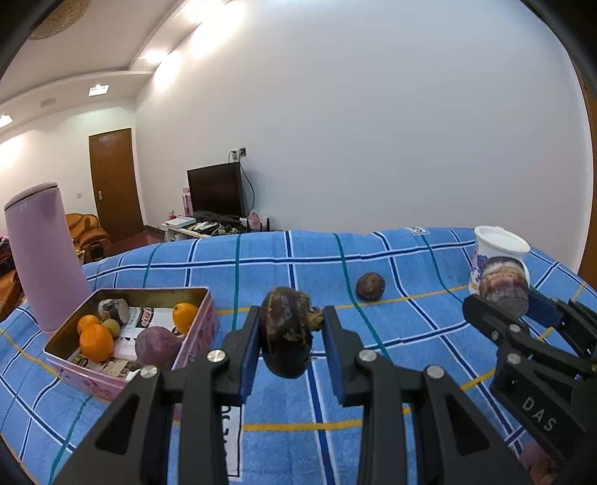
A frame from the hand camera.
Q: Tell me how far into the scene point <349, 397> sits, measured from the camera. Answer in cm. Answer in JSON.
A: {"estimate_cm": 6.5}
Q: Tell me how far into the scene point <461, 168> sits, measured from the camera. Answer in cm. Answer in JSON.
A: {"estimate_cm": 85.7}
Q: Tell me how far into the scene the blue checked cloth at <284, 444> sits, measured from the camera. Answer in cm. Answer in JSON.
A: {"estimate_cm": 12.2}
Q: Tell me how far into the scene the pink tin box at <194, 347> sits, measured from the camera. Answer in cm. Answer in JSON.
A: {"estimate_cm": 18.3}
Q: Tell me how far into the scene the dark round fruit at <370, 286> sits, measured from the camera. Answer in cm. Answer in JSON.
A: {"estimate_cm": 28.5}
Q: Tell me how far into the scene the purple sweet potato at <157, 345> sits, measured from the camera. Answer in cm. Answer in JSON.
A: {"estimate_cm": 16.5}
